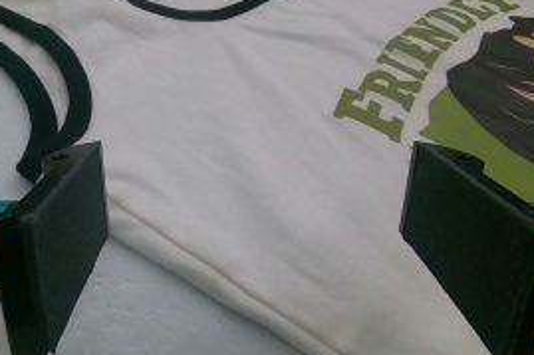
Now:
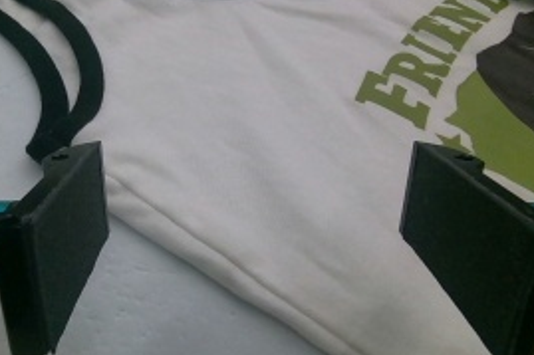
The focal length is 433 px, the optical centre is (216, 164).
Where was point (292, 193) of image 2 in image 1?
[275, 205]
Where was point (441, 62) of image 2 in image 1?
[414, 79]
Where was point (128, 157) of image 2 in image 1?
[115, 173]
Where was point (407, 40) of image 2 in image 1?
[382, 59]
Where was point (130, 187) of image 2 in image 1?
[117, 202]
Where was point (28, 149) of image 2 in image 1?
[19, 168]
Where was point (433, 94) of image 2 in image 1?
[407, 109]
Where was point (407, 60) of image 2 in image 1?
[382, 77]
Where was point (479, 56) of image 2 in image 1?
[449, 73]
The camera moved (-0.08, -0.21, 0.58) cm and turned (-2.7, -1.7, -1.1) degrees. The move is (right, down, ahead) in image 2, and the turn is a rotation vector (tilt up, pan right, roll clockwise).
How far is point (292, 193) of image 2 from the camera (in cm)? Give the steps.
Same point in image 1: (275, 205)
Lens distortion: small
Without the rotation = (275, 205) rotated by (2.7, 1.7, 1.1) degrees = (287, 186)
Parallax in y = 186 - 193 = -7 px, too small to triangulate
Depth ≈ 14.3 cm
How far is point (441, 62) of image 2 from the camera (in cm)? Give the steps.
Same point in image 1: (414, 79)
Lens distortion: small
Without the rotation = (414, 79) rotated by (2.7, 1.7, 1.1) degrees = (434, 60)
Parallax in x = 434 - 441 = -7 px, too small to triangulate
Depth ≈ 19.3 cm
